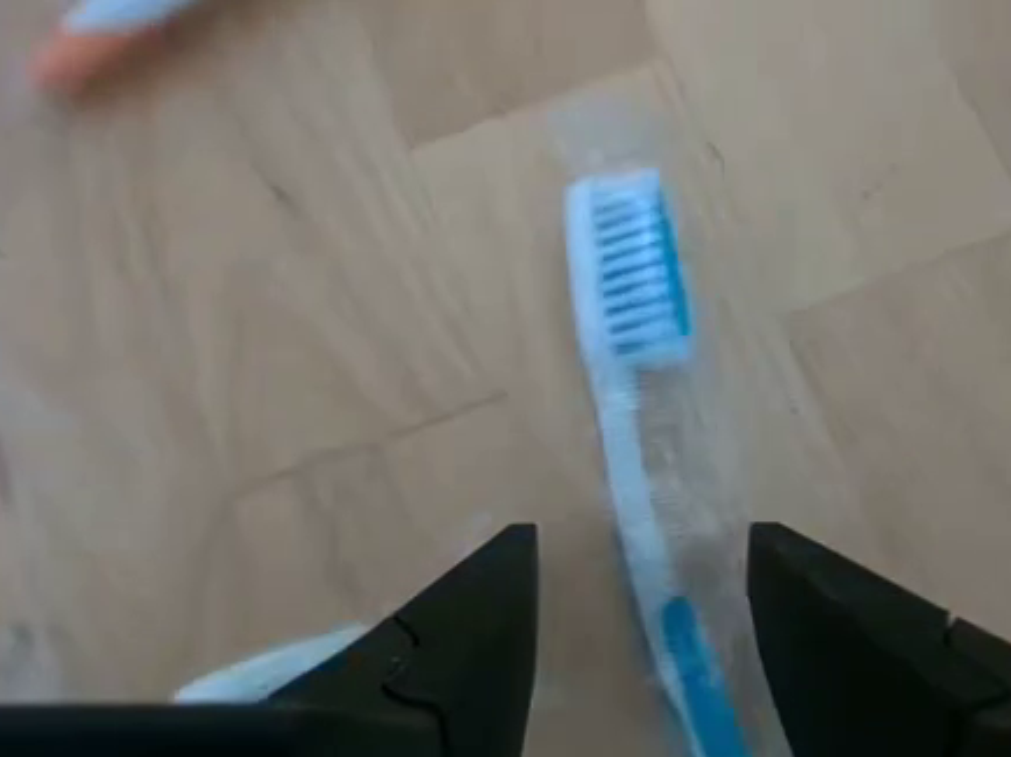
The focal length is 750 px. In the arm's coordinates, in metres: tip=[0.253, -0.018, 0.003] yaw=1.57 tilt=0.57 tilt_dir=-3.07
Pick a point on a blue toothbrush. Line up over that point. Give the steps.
Blue toothbrush: at (627, 446)
Spot straight below the gripper: (641, 552)
Error right in the image: about -0.002 m
Error up in the image: about 0.016 m
Image right, in the arm's axes = (cos(yaw), sin(yaw)) = (cos(1.57), sin(1.57)) = (0.001, 1.000)
Image up, in the arm's axes = (-sin(yaw), cos(yaw)) = (-1.000, 0.001)
Move = error right * image right + error up * image up = -0.002 * (0.001, 1.000) + 0.016 * (-1.000, 0.001) = (-0.016, -0.002) m
New position = tip + move = (0.253, -0.018) + (-0.016, -0.002) = (0.237, -0.020) m
Distance to move = sqrt((-0.016)^2 + (-0.002)^2) = 0.016 m
Lined up already (within 0.02 m)? 0.016 < 0.02, so yes
